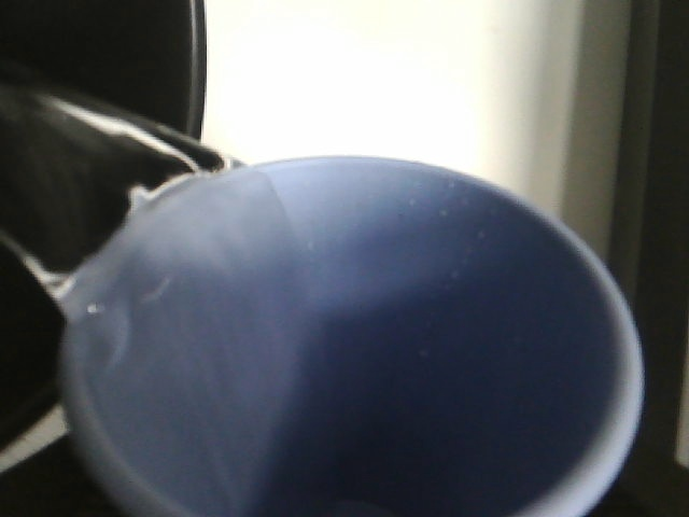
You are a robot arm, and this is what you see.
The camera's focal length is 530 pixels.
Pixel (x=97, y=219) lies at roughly 0.12 metres from the camera.
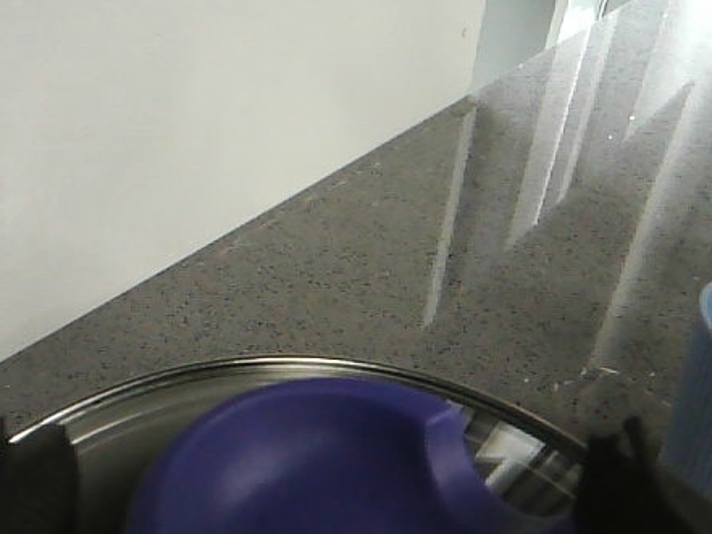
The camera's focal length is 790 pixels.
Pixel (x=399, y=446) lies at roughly 0.11 metres from the camera.
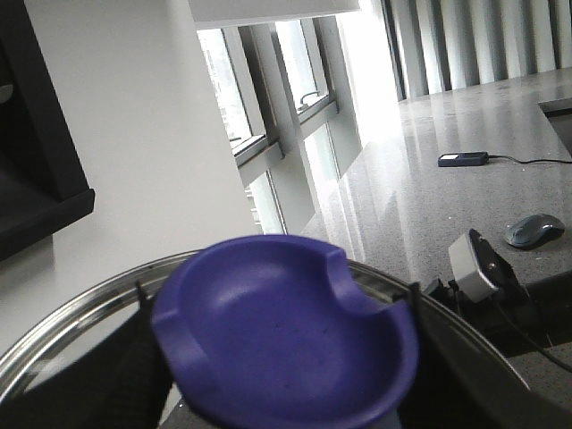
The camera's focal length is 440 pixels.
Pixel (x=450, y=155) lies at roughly 1.21 metres from the camera.
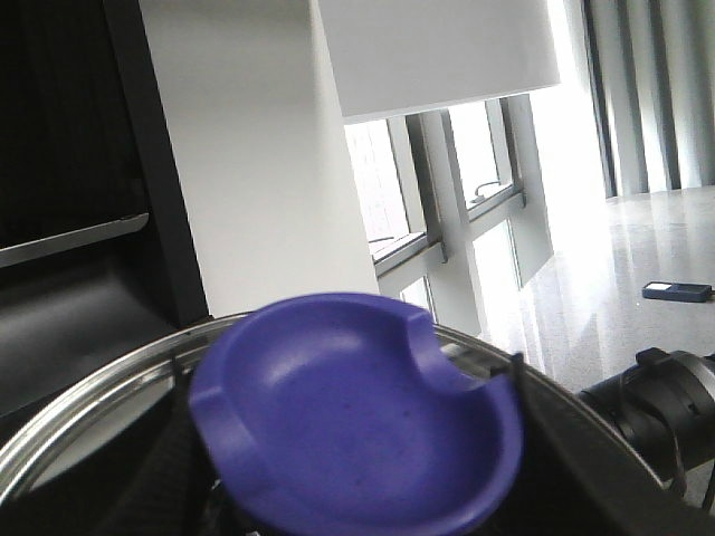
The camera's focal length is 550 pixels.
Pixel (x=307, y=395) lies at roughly 0.08 metres from the camera.
